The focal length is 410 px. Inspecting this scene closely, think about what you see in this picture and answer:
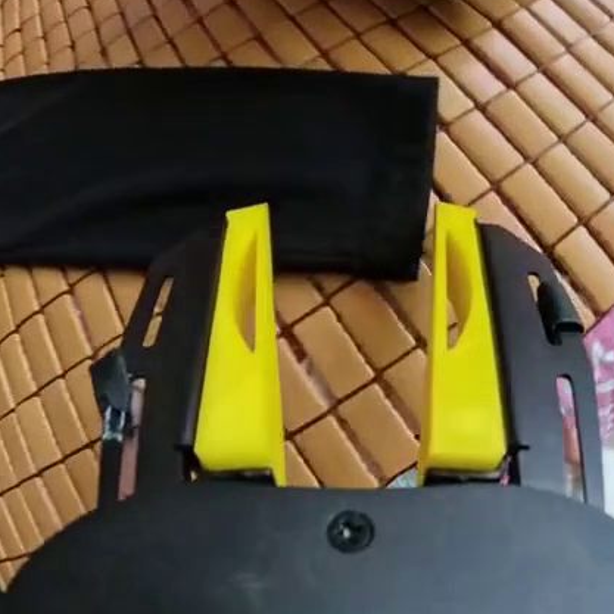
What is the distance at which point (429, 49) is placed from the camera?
0.209m

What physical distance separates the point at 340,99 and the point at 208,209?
0.097 meters

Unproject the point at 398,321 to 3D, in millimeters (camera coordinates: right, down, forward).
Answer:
(43, 8, 197)

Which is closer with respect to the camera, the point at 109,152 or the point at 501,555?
the point at 501,555

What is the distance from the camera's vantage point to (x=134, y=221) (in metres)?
0.228

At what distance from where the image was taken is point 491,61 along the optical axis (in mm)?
200

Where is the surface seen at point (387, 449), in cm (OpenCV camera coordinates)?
(3.7, 6.9, 19.1)

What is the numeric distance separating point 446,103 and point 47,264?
0.876 feet

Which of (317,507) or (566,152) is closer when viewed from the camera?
(317,507)

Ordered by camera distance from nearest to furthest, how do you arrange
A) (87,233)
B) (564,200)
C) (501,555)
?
1. (501,555)
2. (564,200)
3. (87,233)

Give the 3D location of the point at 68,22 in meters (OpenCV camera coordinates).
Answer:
(-0.225, -0.237, 0.280)

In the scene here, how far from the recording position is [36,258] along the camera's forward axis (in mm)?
242

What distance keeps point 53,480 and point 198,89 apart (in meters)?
0.262

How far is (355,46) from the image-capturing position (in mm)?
219

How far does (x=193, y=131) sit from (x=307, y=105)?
7.0 cm

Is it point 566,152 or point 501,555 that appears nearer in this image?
point 501,555

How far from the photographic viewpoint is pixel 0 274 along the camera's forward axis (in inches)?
9.95

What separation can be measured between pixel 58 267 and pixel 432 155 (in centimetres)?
23.9

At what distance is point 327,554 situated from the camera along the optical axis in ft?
0.164

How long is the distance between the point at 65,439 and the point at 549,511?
26.1 centimetres

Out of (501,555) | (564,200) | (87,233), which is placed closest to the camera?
(501,555)

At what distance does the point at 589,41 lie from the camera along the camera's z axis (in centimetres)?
18.7

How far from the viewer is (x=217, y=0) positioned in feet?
0.810
